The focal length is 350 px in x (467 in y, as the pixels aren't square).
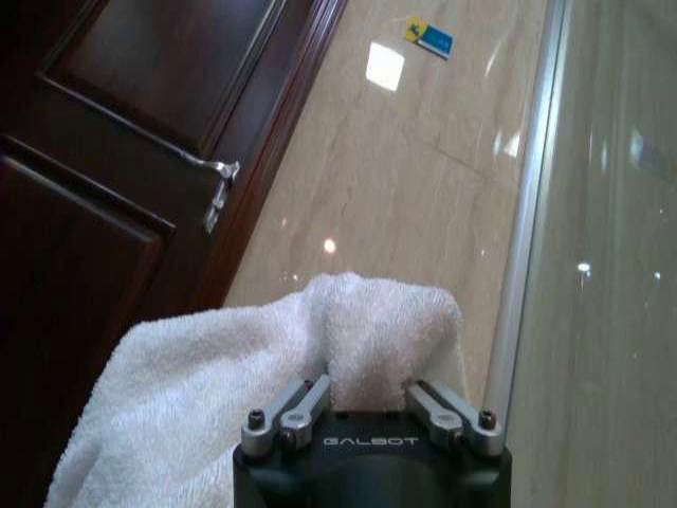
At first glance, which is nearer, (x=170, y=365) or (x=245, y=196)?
(x=170, y=365)

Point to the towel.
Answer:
[244,380]

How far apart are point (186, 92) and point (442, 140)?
653 mm

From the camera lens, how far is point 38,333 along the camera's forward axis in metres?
0.678

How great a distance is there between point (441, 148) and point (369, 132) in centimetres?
17.4

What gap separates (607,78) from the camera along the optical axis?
88.9 centimetres

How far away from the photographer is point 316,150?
760mm

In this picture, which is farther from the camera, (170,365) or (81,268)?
(81,268)

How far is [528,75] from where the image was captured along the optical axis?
91.8 cm

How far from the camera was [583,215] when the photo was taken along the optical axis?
776mm

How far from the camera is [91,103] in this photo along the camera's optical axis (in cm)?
83.0

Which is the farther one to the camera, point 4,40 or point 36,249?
point 4,40

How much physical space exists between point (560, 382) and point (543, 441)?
10.1cm

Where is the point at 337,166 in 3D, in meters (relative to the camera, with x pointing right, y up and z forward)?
(-0.011, 0.151, 0.756)

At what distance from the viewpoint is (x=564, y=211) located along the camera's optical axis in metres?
0.768

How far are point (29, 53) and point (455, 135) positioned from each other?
106.0cm

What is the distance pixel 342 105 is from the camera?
80.4 cm

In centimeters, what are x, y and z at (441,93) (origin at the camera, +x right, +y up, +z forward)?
(24.8, 31.0, 85.7)
